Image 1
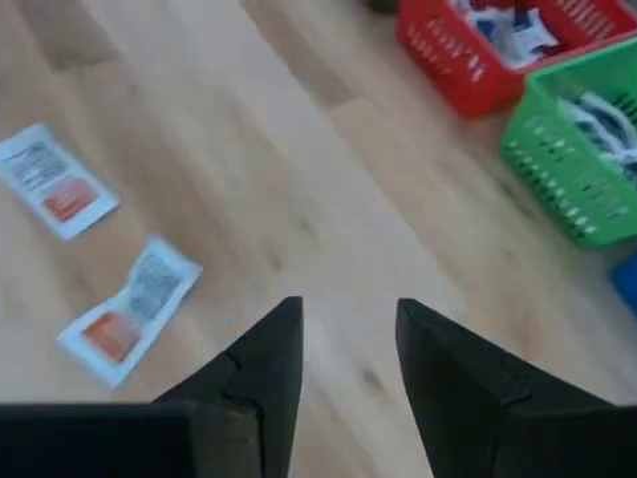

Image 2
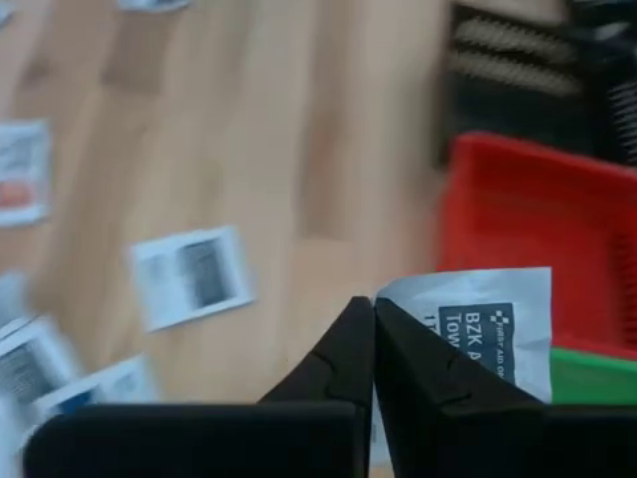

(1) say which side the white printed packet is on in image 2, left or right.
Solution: left
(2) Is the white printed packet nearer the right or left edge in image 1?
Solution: left
